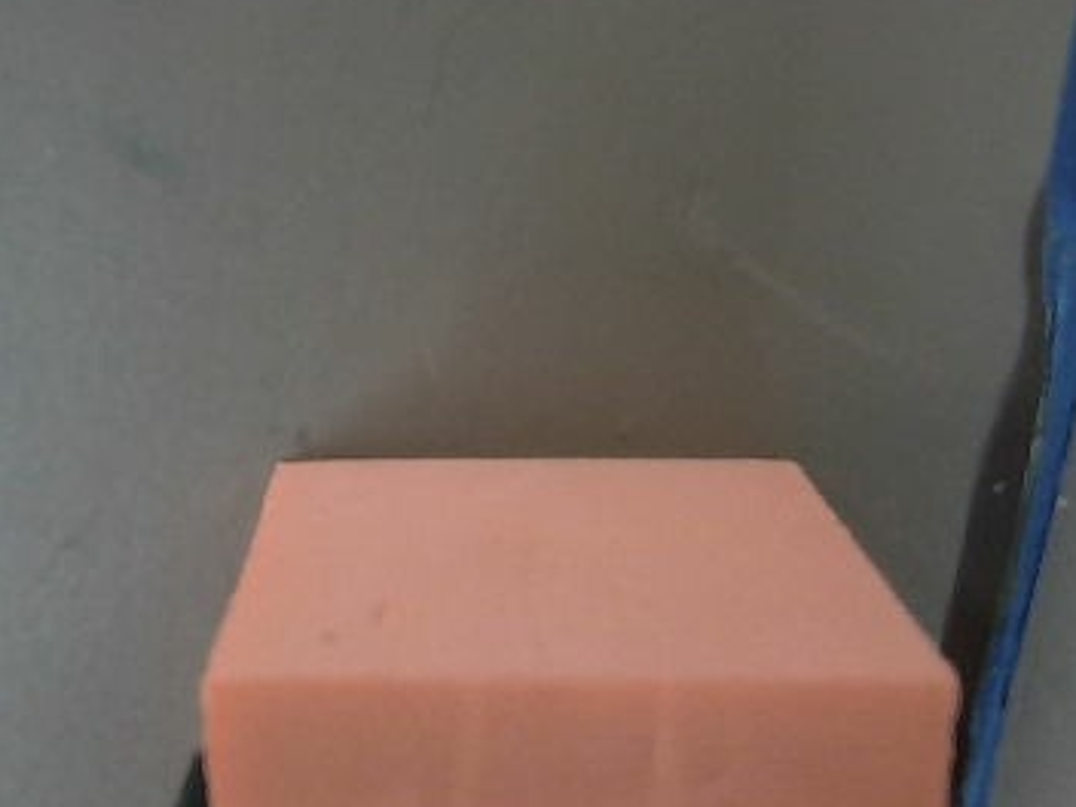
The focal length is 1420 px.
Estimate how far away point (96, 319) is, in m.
0.168
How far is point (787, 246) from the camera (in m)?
0.164
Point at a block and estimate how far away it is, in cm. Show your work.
Pixel: (585, 741)
Opposite edges: (206, 747), (949, 747)
Size in the image = 949 − 206 = 743 px
True size ≈ 5.9 cm
Distance from the camera = focal length × true size / size in the image = 1420 × 5.9 / 743 = 11.3 cm
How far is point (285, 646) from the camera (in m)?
0.118
